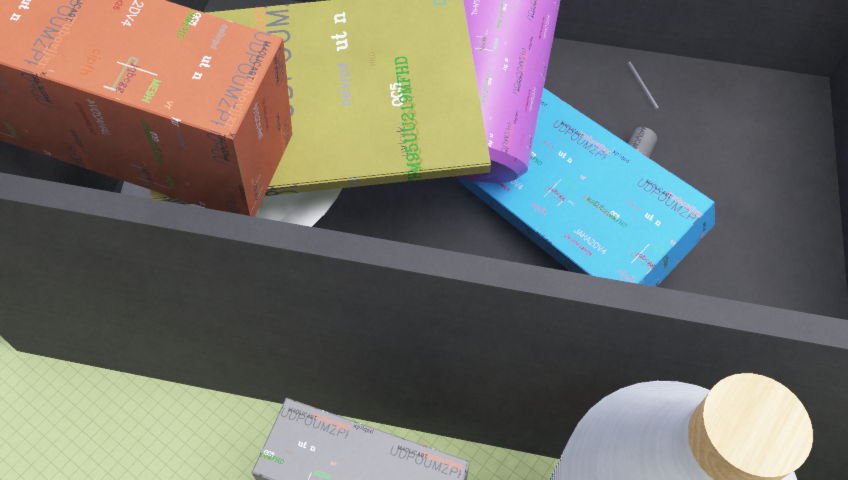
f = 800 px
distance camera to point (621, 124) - 67.9 centimeters
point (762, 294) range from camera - 59.3 centimeters
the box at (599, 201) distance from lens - 56.0 centimeters
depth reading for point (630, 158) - 56.5 centimeters
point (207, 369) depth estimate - 52.2 centimeters
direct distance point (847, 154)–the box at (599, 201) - 23.3 centimeters
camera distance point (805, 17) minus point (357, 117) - 17.3 centimeters
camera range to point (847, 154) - 63.8 centimeters
